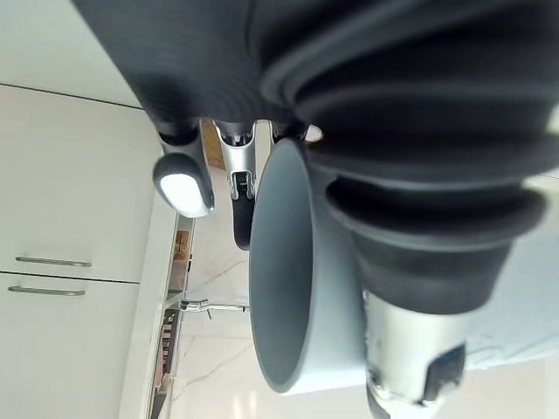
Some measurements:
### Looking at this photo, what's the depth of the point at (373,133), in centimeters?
5.5 cm

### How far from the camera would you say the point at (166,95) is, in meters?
0.077 m

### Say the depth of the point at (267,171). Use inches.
5.8 in

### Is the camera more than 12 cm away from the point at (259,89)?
no

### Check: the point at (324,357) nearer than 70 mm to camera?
no

